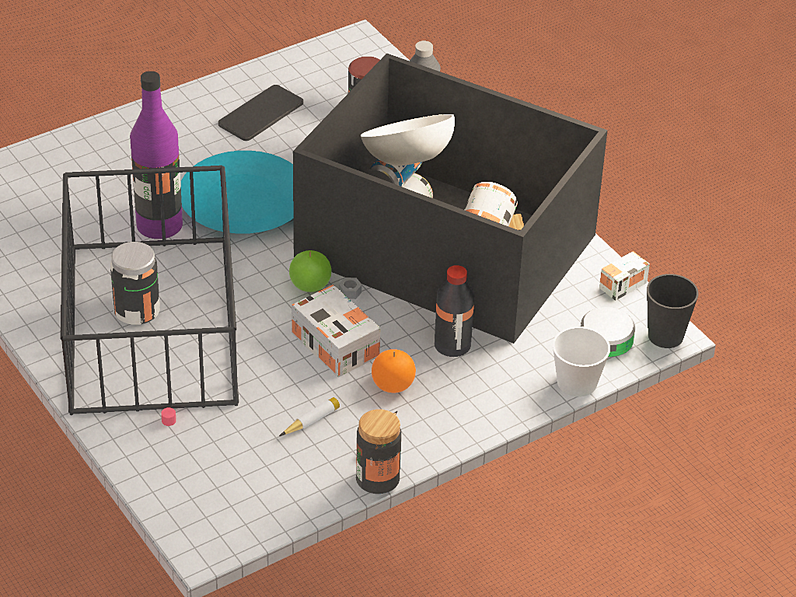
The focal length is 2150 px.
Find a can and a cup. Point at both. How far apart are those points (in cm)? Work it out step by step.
Can: pixel (612, 328), depth ≈ 333.9 cm
Cup: pixel (579, 359), depth ≈ 330.8 cm
Offset across the image ≈ 7.1 cm
Depth offset = 333.9 - 330.8 = 3.1 cm
Total distance = sqrt(offset across the image^2 + depth offset^2) = sqrt(7.1^2 + 3.1^2) = 7.7 cm
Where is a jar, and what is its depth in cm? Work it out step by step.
Position in the image: (378, 452)
Opposite edges: (356, 450), (400, 452)
Span in pixels = sqrt((400 - 356)^2 + (452 - 450)^2) = 44 px
Physical span ≈ 6.3 cm
Depth = focal length * physical span / span in pixels = 2150 * 6.3 / 44 = 307.8 cm
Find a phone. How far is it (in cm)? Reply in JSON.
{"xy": [260, 113], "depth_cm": 376.0}
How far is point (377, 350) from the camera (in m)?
3.317
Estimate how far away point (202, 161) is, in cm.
364.1
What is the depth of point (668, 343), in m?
3.351
